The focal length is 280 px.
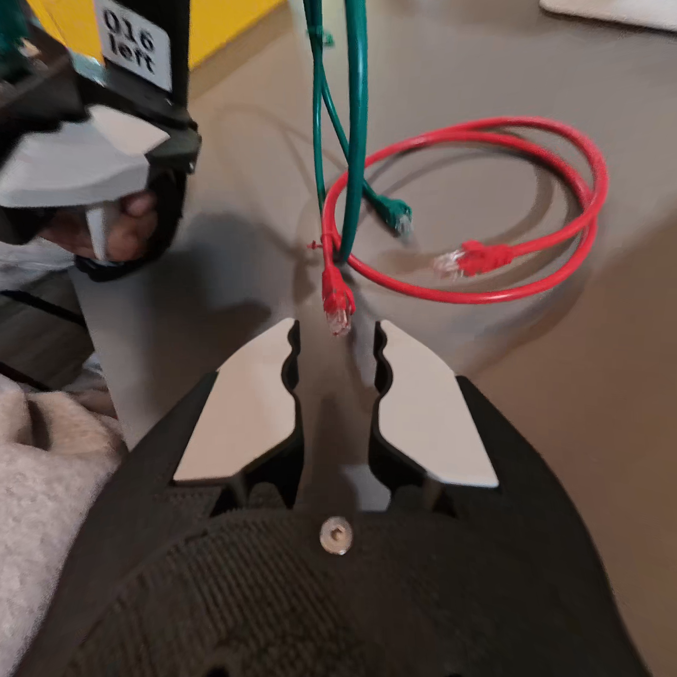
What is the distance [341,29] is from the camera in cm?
32.7

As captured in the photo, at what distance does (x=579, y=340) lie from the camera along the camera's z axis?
0.145 m

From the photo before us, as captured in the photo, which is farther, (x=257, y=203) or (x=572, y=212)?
(x=257, y=203)

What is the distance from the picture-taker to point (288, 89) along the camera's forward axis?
0.998ft

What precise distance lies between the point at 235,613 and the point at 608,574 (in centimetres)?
14.9

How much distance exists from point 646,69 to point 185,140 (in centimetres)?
31.8

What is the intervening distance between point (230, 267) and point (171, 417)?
17.0 centimetres

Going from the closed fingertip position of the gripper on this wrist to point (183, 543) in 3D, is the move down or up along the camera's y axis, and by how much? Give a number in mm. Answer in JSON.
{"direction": "down", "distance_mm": 42}

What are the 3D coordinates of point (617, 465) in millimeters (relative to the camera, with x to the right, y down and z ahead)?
(121, 55, 123)

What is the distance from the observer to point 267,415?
7.8 cm

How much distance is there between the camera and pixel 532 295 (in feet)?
0.524

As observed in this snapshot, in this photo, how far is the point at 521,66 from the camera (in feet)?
0.766

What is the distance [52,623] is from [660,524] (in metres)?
0.188

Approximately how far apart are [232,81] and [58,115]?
0.328 meters

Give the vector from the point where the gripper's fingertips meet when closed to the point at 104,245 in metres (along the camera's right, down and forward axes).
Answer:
(-0.111, -0.037, -0.011)

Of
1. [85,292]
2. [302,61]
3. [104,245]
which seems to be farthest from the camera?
[302,61]

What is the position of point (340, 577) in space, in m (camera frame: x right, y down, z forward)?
(0.000, 0.038, 0.045)

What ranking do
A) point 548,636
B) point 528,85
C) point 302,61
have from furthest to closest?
point 302,61 → point 528,85 → point 548,636

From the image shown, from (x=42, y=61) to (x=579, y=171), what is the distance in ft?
0.882

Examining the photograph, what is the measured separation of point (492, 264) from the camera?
0.155 metres

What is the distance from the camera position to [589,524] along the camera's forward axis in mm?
118

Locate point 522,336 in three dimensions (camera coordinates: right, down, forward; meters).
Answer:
(0.099, -0.001, 0.153)

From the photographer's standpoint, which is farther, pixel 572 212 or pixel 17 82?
pixel 572 212

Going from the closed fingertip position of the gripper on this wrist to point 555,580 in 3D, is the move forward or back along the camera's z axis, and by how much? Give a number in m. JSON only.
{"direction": "back", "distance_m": 0.097}

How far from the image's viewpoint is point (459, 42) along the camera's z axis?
10.44 inches

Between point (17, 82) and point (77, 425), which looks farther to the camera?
point (77, 425)

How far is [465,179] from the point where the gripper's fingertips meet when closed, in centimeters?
15.1
